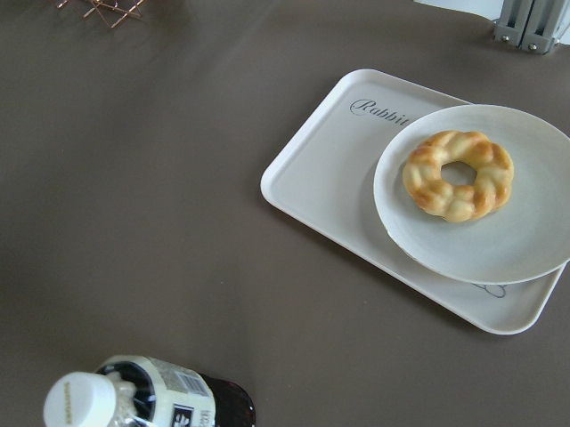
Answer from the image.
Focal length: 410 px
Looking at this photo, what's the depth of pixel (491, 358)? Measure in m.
0.354m or so.
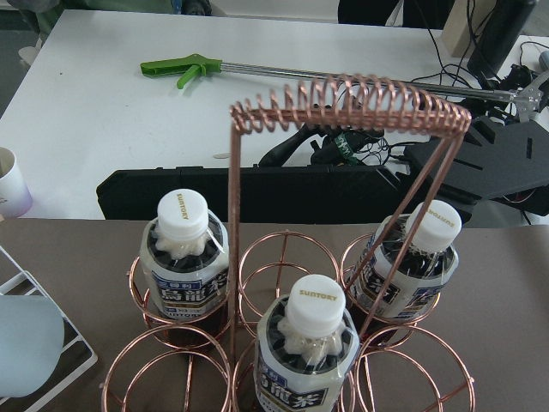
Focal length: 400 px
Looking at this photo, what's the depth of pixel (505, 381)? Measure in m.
0.371m or so.
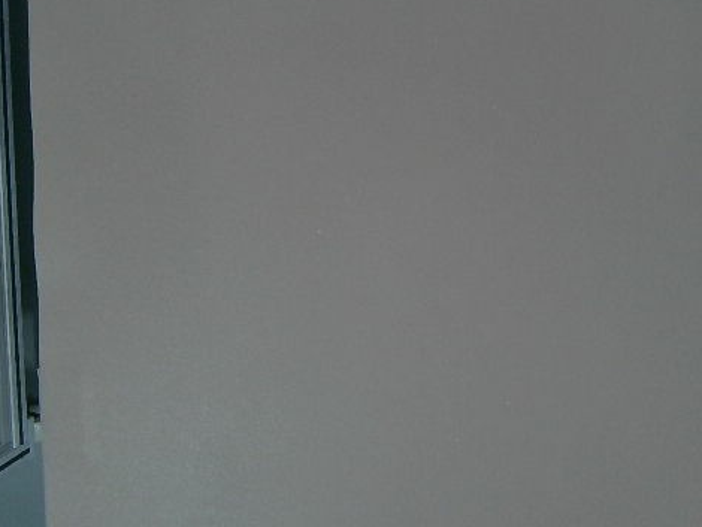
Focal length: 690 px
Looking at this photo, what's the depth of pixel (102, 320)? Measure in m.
0.382m or so.
